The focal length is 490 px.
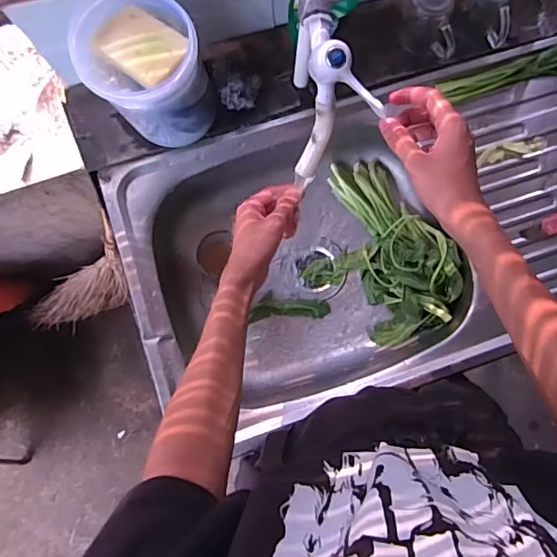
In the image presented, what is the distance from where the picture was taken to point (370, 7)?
0.699 m

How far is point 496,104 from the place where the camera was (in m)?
0.681

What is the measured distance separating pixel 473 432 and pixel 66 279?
3.781 feet

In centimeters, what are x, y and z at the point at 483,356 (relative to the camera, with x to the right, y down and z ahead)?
(28.5, 10.5, 63.0)

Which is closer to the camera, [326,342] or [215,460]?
[215,460]

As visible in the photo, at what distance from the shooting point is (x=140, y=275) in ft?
2.333

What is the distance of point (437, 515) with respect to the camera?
0.311 m

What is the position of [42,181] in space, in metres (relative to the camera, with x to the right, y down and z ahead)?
(-0.424, -0.186, 0.976)

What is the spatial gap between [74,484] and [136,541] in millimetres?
1372

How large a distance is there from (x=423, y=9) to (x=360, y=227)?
334mm

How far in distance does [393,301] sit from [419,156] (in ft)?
1.243

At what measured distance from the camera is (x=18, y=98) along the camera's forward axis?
1.822m

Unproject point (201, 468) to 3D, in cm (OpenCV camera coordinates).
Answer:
(-6.0, 16.4, 44.7)

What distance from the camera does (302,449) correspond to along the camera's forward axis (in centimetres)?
51.6

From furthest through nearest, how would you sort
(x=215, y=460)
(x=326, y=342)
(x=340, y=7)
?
(x=326, y=342)
(x=340, y=7)
(x=215, y=460)

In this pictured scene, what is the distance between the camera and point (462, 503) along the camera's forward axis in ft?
1.148

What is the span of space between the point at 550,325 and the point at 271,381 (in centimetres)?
48.4

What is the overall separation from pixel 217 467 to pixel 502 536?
0.255 metres

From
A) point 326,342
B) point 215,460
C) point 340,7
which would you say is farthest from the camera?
point 326,342

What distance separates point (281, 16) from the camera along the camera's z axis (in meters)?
0.695

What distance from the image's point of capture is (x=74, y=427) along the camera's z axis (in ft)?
5.197
